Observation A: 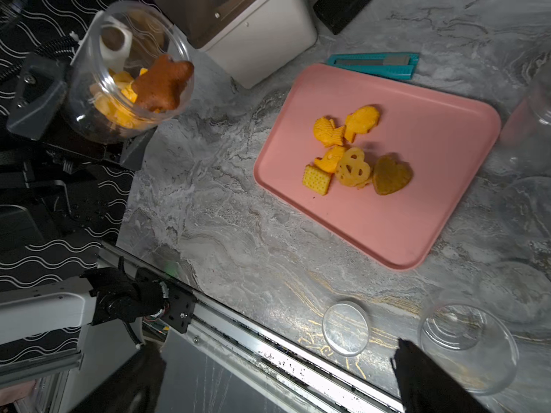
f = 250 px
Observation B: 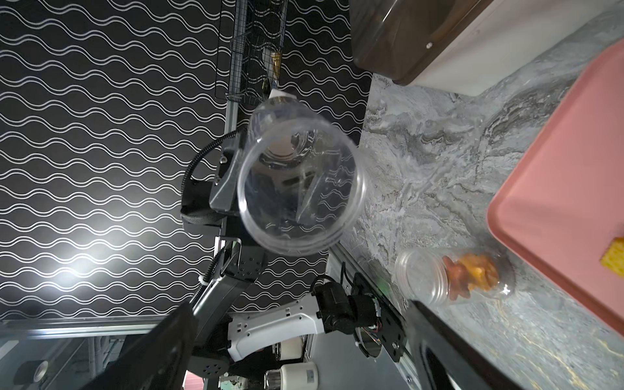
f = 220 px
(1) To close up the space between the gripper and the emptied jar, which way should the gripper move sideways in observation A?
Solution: left
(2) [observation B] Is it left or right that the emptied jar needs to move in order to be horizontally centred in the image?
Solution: left
